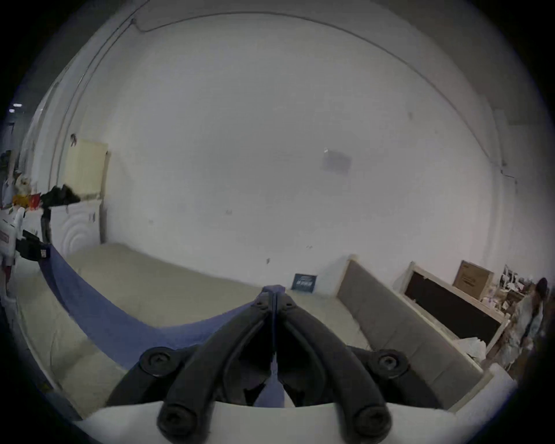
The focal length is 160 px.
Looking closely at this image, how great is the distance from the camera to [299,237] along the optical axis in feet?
3.772

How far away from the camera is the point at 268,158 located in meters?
1.060

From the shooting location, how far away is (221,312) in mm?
752

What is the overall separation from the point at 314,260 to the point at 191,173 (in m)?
1.097

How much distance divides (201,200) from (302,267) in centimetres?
88.4

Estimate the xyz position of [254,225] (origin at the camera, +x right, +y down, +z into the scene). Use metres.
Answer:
(-0.160, 0.021, 1.118)

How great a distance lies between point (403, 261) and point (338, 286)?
2.508ft

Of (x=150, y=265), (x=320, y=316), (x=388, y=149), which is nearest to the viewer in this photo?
(x=320, y=316)

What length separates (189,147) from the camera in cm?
101.0

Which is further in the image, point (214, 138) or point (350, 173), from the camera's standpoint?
point (350, 173)

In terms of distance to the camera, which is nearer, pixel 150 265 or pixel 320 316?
pixel 320 316

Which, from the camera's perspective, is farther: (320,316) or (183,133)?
(183,133)

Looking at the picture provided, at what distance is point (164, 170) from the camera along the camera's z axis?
3.341 feet

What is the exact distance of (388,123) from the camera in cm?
105.8

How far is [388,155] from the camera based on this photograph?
3.612 feet

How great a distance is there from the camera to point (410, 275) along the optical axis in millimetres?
1275

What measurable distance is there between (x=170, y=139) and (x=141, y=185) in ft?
1.443

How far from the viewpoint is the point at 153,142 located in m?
0.974

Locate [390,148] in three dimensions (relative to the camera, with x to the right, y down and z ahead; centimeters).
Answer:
(95.5, -62.7, 109.3)

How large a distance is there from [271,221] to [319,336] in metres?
1.065

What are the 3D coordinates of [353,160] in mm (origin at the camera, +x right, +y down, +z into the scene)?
(568, -460, 1094)

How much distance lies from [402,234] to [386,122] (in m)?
1.011

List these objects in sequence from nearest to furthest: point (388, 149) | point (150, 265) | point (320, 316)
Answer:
point (320, 316) → point (150, 265) → point (388, 149)
